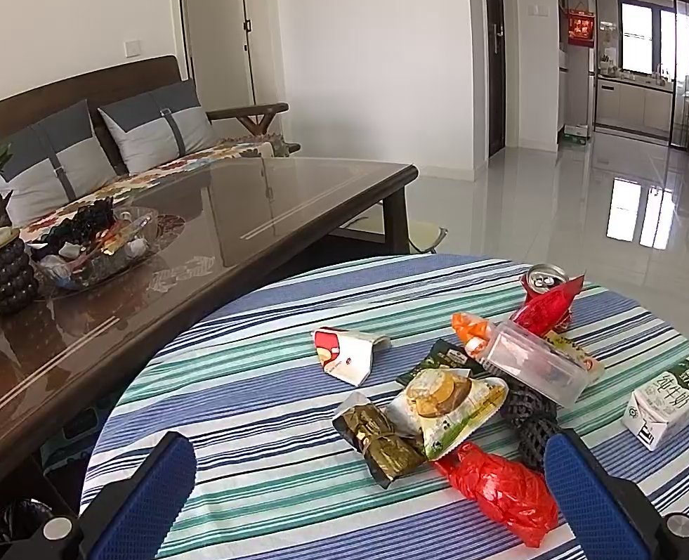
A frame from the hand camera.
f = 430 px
**Question:** Is the yellow-green snack wrapper at (445, 405) out past 28 in from the camera? (yes/no)
**Answer:** No.

**Question:** Report the depth value at the crumpled red plastic bag at (501, 496). Answer in inches.
**Answer:** 9.5

**Question:** What's the depth of the dark leaf-wrapped packet at (378, 440) in this frame (inches)?
**Answer:** 12.5

**Question:** What is the distance between the camera and the sofa at (90, 131) (inches)?
**Answer:** 66.9

